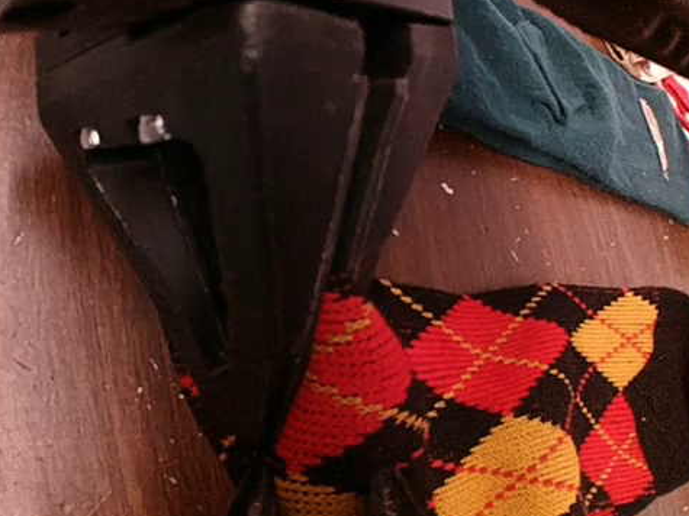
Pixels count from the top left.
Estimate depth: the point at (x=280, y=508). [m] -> 0.08
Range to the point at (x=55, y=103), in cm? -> 7
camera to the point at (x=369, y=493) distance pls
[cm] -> 8
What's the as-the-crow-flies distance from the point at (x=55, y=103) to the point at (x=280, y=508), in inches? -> 3
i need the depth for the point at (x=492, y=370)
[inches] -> 5
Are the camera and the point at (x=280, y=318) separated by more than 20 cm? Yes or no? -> No.
